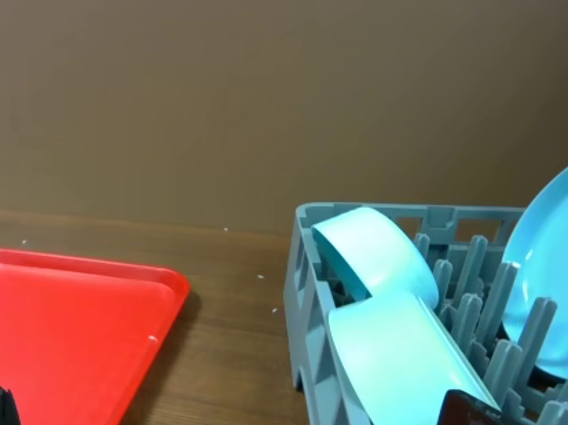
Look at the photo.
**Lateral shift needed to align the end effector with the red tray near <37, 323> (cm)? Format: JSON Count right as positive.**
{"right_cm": -18.6}

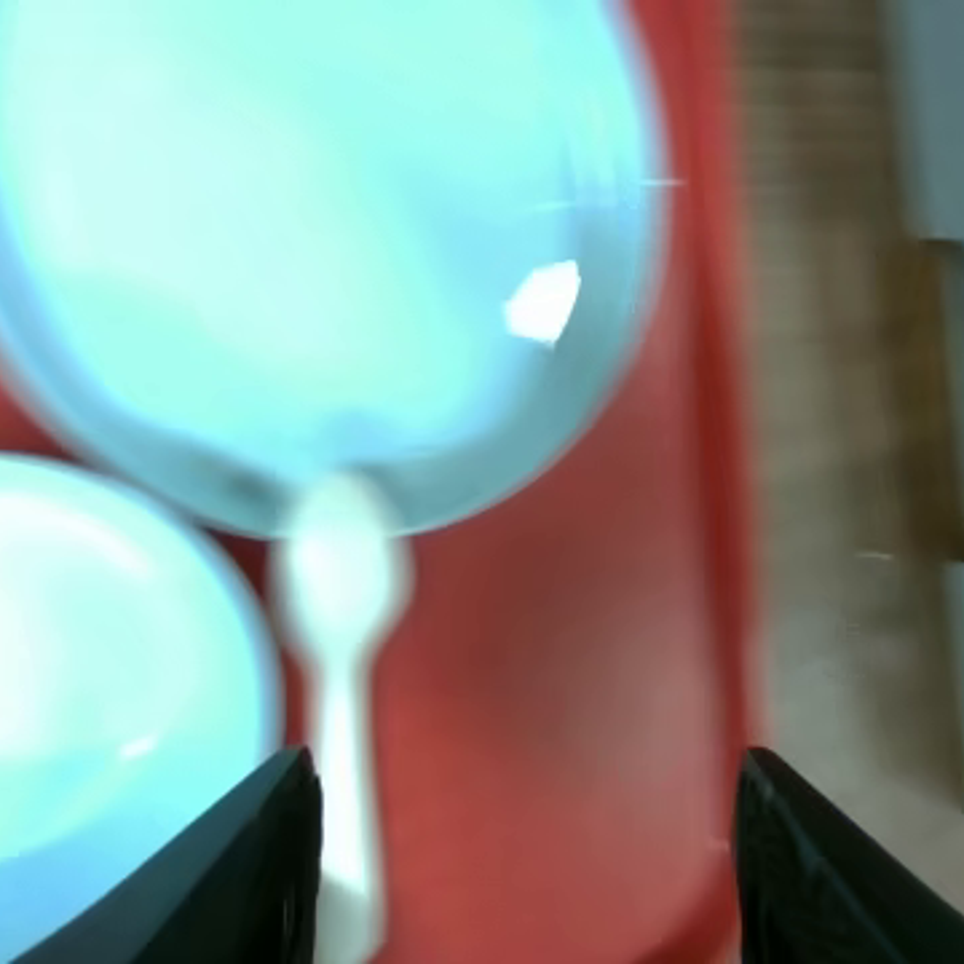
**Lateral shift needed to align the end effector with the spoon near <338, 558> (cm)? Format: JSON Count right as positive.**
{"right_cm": -4.8}

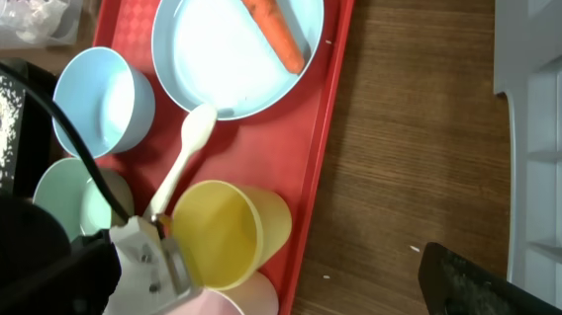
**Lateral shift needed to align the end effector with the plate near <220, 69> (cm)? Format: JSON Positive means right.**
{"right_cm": -4.9}

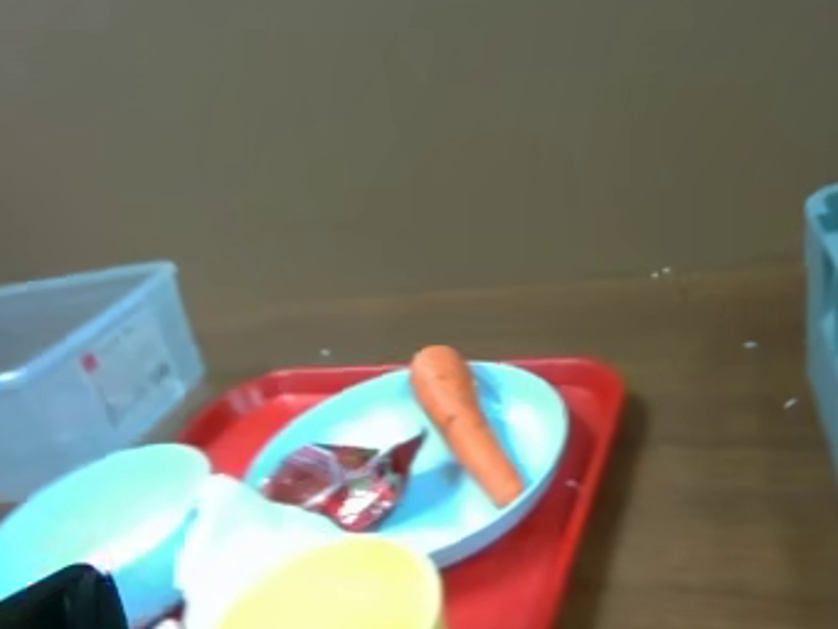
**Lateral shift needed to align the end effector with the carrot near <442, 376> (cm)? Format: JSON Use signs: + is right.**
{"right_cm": -3.2}

